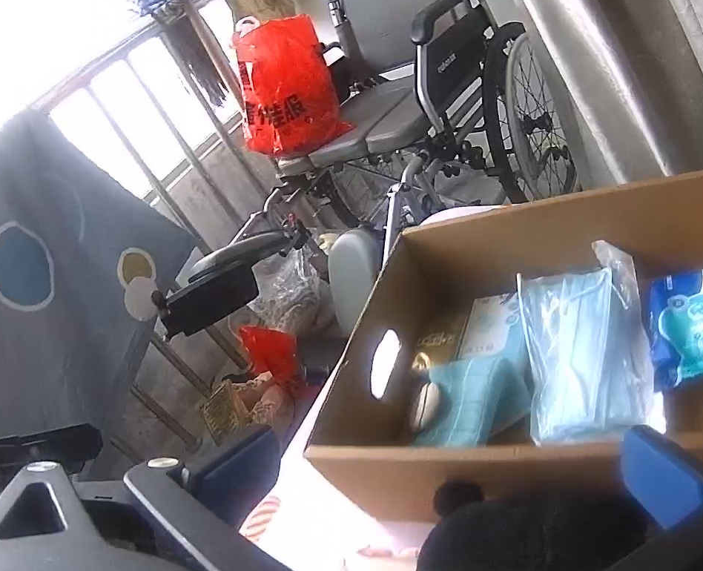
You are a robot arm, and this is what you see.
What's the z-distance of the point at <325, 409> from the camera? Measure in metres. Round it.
Looks like 0.48m.
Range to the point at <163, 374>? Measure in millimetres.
Somewhere near 1634mm.
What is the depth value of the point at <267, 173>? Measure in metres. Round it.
Maybe 1.88m.
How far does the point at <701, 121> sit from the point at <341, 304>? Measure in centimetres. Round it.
They're about 78cm apart.
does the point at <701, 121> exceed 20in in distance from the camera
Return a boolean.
true
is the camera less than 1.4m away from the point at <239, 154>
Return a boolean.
false
